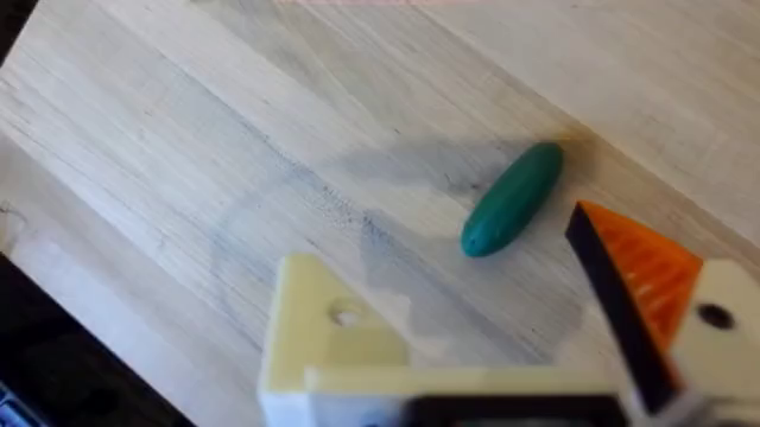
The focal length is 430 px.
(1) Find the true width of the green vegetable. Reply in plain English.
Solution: Probably around 33 mm.
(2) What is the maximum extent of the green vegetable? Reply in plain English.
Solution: Best guess, 110 mm.
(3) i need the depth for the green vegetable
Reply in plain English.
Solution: It's 273 mm away.
